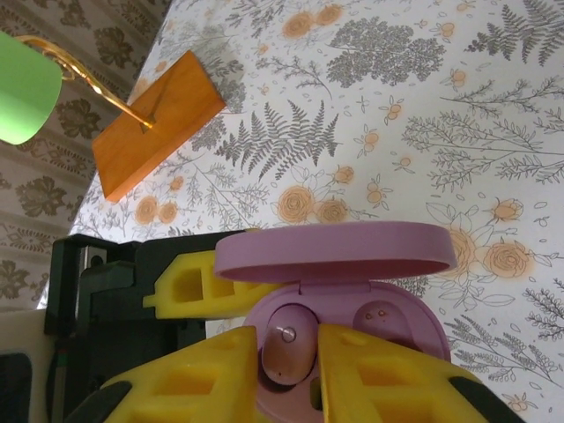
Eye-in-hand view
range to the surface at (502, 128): 29 cm
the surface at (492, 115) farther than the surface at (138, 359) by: 17 cm
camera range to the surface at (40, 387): 11 cm
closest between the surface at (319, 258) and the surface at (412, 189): the surface at (319, 258)
